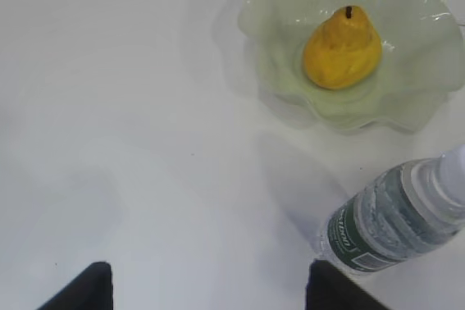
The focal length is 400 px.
<question>Estimate the left/right move needed to align the gripper with the green plate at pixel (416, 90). I need it in cm. No need to be exact. Digits only. Count right as positive.</question>
<answer>+21</answer>
<question>What lateral correction lines the TCP up with the pear? I need it in cm. No need to be exact. Digits only. Positive means right.</question>
<answer>+12</answer>
<question>My hand camera: how far up or down to the pear from my aim? I need it in cm. No need to be exact. Digits only. Positive means up.</question>
<answer>+6</answer>
<question>How much approach distance remains between the fingertips and the green plate? I need it in cm. No need to be exact. Digits only.</question>
<answer>32</answer>
<question>how far do the fingers have to go forward to get to the pear
I need it in cm. No need to be exact. Digits only.</question>
<answer>29</answer>
<question>Using the camera on the wrist, should the hand be nudged up or down to point right at the green plate?</question>
<answer>up</answer>
